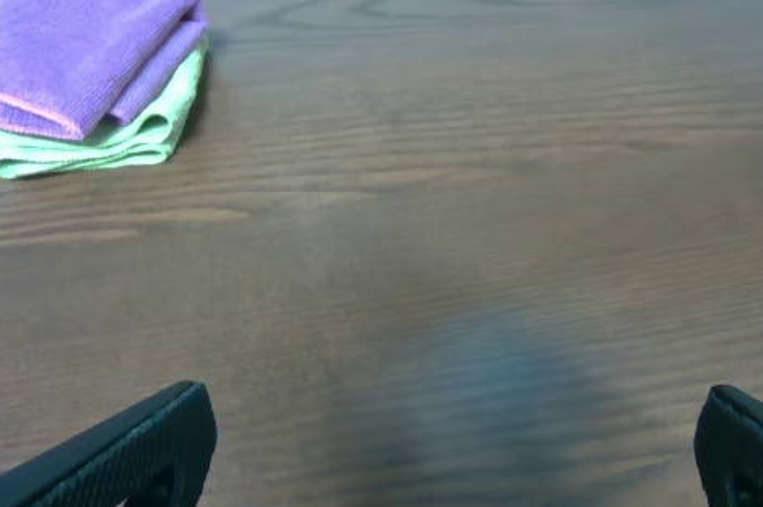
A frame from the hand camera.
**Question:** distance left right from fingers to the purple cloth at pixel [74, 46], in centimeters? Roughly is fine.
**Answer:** 24 left

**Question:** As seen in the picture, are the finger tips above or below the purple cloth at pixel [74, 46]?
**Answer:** below

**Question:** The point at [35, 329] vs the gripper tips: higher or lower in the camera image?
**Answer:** higher

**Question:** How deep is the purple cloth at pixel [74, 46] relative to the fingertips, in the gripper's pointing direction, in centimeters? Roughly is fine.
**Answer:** 28

